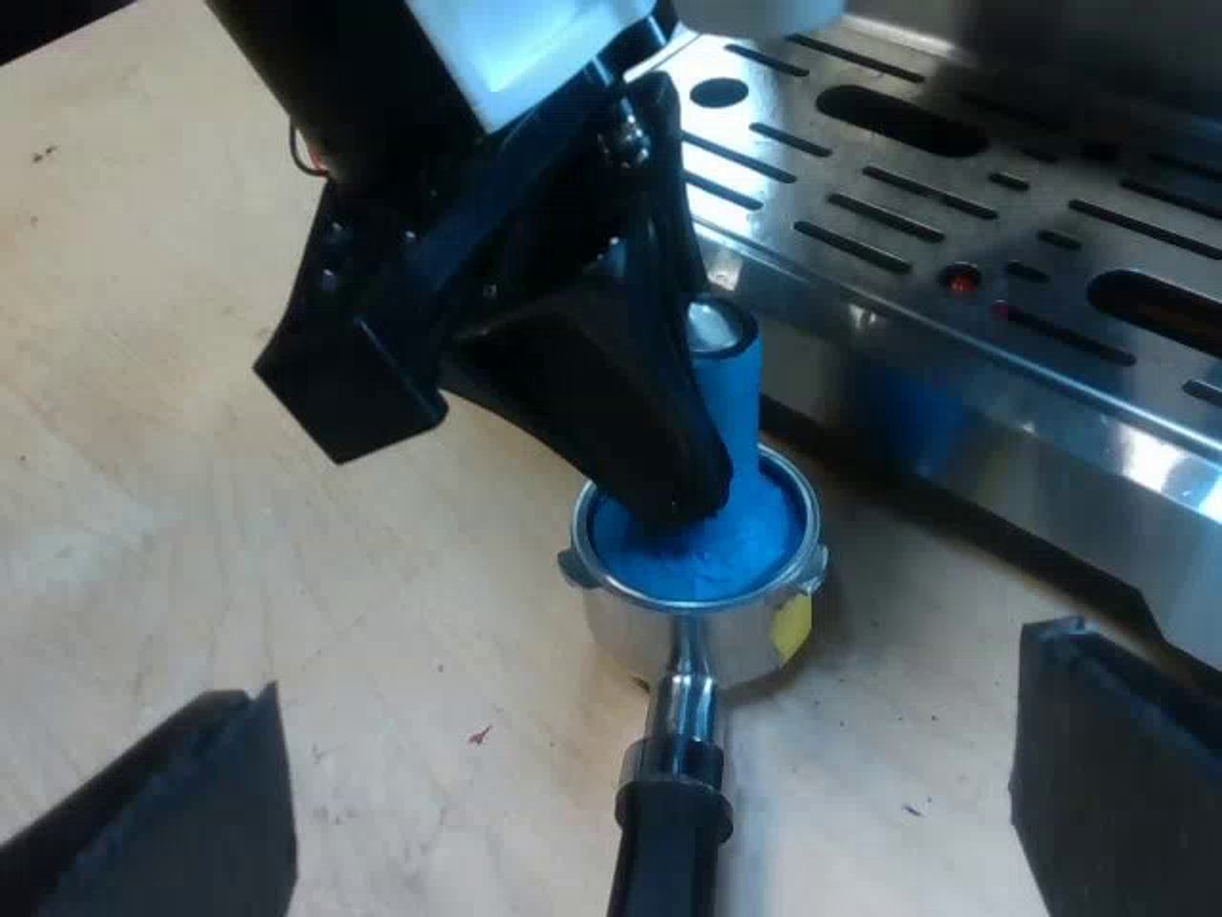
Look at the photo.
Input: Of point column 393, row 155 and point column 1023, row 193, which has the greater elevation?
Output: point column 393, row 155
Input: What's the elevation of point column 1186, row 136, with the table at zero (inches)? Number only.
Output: 2.1
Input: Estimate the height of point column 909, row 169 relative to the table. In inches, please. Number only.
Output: 2.2
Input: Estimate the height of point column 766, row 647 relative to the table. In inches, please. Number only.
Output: 0.7
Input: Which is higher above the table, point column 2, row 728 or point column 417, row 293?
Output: point column 417, row 293
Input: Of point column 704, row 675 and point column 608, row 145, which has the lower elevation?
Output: point column 704, row 675
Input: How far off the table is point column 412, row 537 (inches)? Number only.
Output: 0.0
